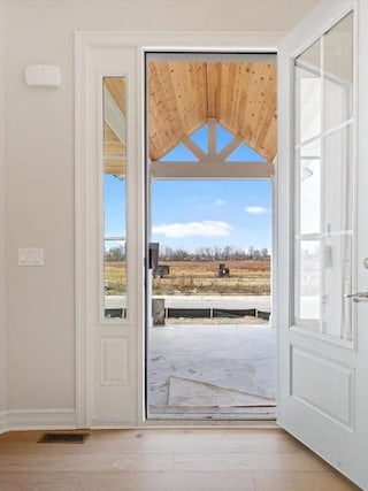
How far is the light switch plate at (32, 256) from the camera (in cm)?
265.2
